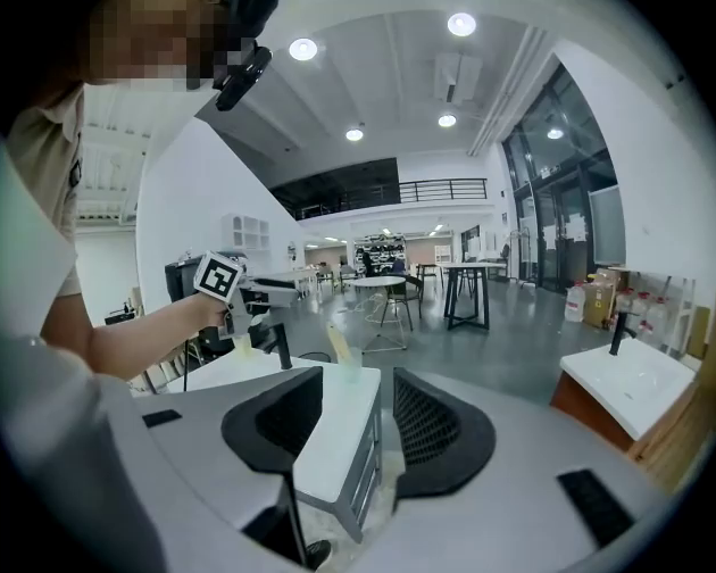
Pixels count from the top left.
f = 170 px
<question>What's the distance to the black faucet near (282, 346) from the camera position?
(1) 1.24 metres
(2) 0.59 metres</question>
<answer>(2)</answer>
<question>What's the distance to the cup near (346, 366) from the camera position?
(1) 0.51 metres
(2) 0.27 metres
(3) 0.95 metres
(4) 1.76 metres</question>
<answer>(1)</answer>
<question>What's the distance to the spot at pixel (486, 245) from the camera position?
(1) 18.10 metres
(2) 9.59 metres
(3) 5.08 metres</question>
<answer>(3)</answer>
